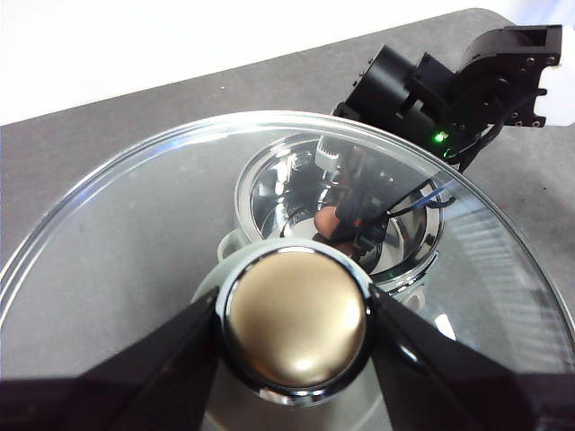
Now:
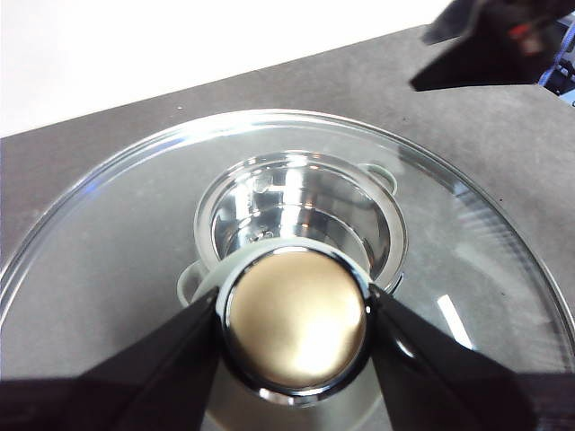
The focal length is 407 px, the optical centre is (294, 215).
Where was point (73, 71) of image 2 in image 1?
[124, 49]
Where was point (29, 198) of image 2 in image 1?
[81, 168]
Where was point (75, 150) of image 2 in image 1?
[124, 125]
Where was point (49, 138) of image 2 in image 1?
[100, 113]
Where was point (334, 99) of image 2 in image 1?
hidden
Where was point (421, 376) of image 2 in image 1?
on the gripper
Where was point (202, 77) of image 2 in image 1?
[245, 58]
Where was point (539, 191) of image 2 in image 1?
out of view
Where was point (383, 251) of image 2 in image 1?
[419, 228]
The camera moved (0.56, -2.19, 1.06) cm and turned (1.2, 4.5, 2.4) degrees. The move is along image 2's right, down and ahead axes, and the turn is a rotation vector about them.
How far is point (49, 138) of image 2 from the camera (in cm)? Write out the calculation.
Same point in image 1: (100, 113)
Lens distortion: small
Without the rotation = (100, 113) rotated by (-1.2, -4.5, -2.4) degrees = (56, 127)
Disparity in y = 127 − 138 = -11 px
Pixels from centre = 127 − 215 = -88 px
Depth = (focal length × move down − pixels from centre × move ahead) / disparity = (407 × (-2.19) − (-88) × 1.06) / (-11) = (-891.33 − (-93.28)) / (-11) = -798.05 / (-11) = 72.5 cm
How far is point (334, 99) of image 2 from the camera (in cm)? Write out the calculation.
Same point in image 1: hidden, so can't triangulate
Depth ≈ 86.2 cm
